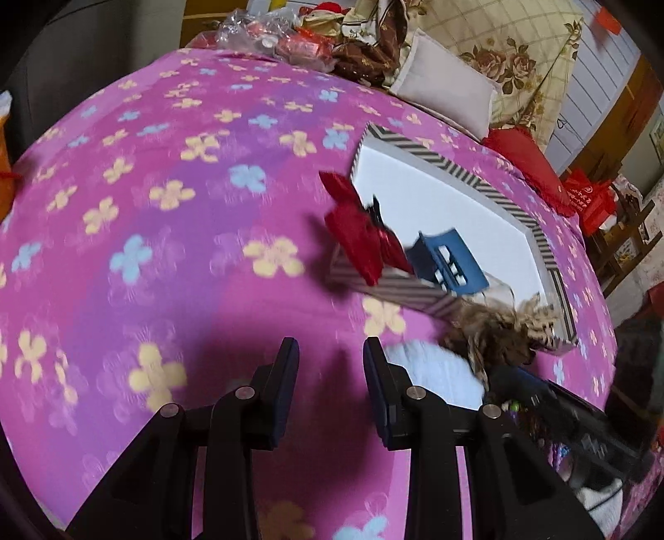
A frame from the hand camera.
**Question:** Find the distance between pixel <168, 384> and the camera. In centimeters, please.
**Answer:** That's 11.5 centimeters.

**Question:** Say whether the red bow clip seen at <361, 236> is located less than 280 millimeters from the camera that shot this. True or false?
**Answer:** true

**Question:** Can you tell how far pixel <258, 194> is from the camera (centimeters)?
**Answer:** Its depth is about 20.7 centimeters.

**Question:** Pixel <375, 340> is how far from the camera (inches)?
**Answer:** That's 4.5 inches.

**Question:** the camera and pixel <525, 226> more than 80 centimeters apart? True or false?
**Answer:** false

